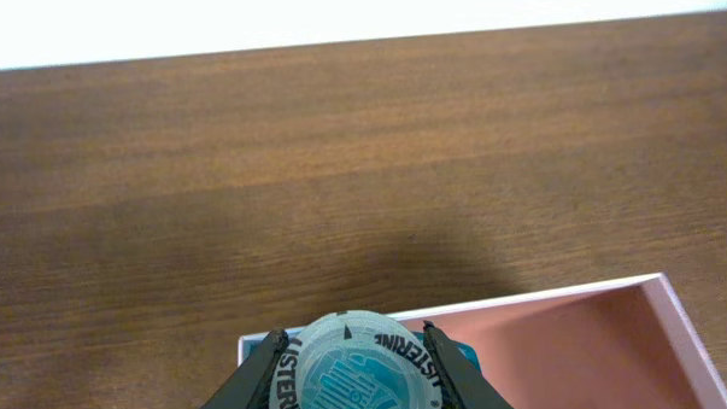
Point (680,149) — depth? Roughly is fine. About 34 cm.
Point (449,147) — depth? Roughly is fine. About 33 cm.
Point (650,65) — depth? Roughly is fine. About 38 cm.
Point (226,185) — depth? Roughly is fine. About 30 cm.
Point (187,355) — depth? Roughly is fine. About 24 cm.
Point (62,263) — depth? Roughly is fine. About 26 cm.
How far away does point (568,292) sit from the point where this was shot? Roughly is fine. About 18 cm.
So how far is point (62,263) from point (449,147)? Roughly is fine. About 30 cm.
